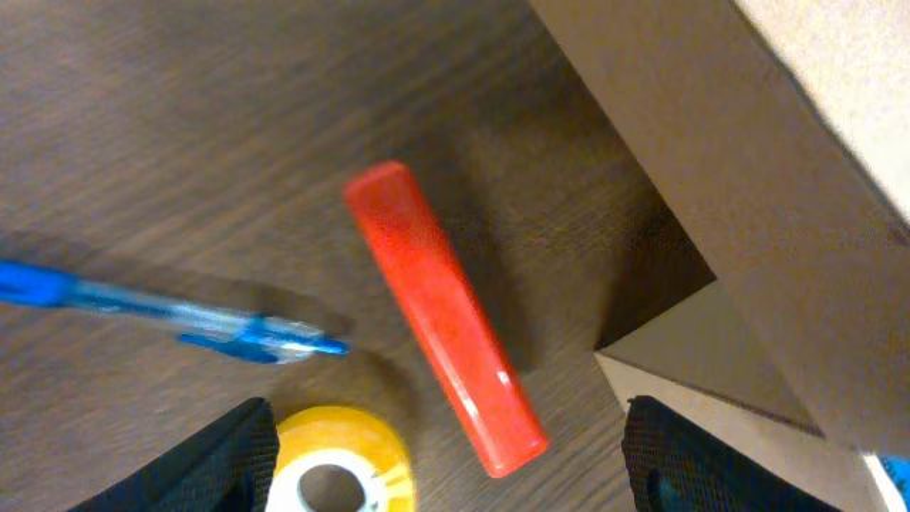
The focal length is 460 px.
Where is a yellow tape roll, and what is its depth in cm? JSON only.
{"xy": [336, 435], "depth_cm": 14.6}
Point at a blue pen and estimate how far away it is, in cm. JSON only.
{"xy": [258, 339], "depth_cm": 15.1}
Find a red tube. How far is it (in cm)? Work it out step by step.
Location: (393, 214)
Endpoints: (371, 168), (520, 466)
Apparent span = √((520 − 371)² + (466 − 168)²) = 333 px
Real span ≈ 10.1 cm
Distance = focal length × real span ÷ apparent span = 460 × 10.1 ÷ 333 = 14.0 cm
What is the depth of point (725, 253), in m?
0.081
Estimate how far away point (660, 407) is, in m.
0.085
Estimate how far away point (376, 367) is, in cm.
16.6
